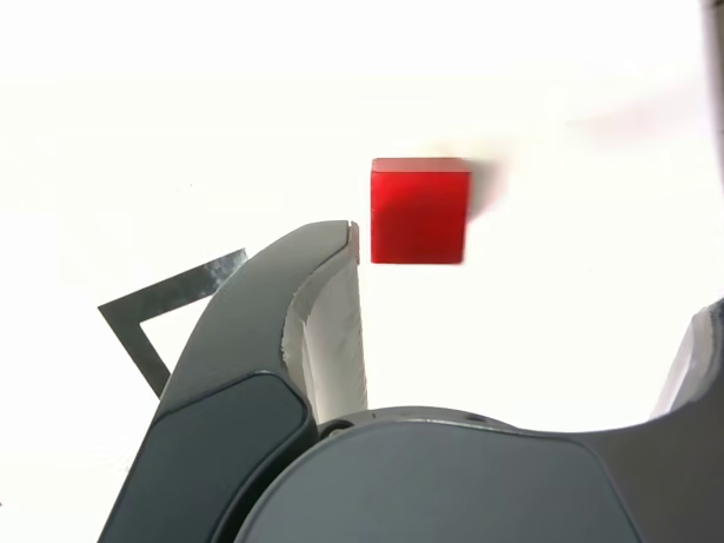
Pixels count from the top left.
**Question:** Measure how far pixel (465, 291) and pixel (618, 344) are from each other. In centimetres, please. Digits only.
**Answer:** 9.0

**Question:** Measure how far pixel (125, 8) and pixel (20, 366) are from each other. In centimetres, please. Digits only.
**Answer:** 21.8

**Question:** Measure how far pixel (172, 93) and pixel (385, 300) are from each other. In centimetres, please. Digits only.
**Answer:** 14.6

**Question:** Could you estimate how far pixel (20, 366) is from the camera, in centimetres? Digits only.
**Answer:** 27.7

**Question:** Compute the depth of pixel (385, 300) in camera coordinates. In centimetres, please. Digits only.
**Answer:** 24.8

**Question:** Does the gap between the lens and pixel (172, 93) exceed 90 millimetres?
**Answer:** Yes.

